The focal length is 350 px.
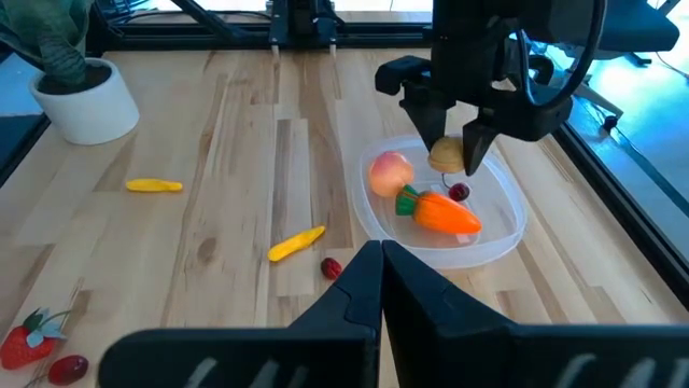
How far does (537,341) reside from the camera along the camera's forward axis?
0.035m

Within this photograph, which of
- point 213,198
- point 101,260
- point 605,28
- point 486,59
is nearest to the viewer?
point 486,59

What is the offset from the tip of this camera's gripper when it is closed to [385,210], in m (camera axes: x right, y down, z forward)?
(0.031, -0.002, 0.295)

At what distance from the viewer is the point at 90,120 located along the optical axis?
426 mm

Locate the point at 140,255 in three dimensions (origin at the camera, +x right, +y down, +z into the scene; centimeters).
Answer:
(-21.0, 5.9, 34.8)

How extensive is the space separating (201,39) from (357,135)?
0.379 m

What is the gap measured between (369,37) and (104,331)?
2.043 ft

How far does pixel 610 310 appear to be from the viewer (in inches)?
13.02

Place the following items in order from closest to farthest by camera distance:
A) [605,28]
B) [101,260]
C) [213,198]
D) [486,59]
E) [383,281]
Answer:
1. [383,281]
2. [486,59]
3. [101,260]
4. [213,198]
5. [605,28]

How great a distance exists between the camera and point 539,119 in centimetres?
28.9

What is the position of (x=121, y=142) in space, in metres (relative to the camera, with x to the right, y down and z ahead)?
(-0.304, -0.071, 0.462)

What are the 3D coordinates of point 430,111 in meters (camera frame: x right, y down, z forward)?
(0.082, -0.087, 0.360)

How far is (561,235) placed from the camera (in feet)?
1.279

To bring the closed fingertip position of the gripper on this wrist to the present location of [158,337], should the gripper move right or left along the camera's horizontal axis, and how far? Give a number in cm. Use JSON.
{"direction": "left", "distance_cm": 3.0}

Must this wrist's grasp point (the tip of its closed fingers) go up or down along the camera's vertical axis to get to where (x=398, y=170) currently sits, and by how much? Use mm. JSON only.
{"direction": "up", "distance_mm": 48}

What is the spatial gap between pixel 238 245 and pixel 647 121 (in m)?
2.991

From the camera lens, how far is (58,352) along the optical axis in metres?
0.284

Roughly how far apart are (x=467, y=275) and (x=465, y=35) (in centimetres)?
22.6

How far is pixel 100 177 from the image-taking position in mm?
418

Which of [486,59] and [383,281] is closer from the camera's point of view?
[383,281]

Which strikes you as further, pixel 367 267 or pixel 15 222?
pixel 15 222

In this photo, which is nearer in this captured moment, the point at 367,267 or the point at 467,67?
the point at 367,267

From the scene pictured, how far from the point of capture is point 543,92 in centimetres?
30.5

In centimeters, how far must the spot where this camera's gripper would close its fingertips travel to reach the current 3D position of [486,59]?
26.8

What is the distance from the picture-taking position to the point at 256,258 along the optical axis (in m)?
0.353

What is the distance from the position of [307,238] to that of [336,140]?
0.174m

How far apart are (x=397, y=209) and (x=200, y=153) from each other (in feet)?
0.871
